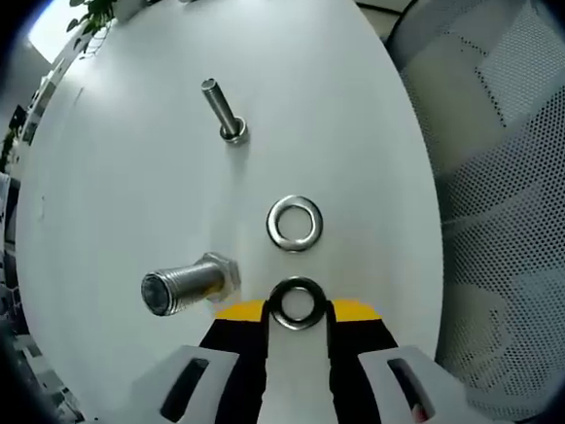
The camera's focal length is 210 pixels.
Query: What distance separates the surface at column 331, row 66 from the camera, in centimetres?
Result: ~15.8 centimetres
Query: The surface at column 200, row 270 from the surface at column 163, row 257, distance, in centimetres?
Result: ~6.3 centimetres
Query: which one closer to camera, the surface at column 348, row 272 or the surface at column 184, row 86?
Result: the surface at column 348, row 272
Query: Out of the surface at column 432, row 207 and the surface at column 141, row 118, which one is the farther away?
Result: the surface at column 141, row 118
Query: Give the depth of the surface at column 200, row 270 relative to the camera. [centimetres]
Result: ~10.2 centimetres
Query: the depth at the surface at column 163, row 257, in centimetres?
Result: ~14.1 centimetres
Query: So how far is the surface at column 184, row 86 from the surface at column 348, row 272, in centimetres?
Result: ~23.1 centimetres
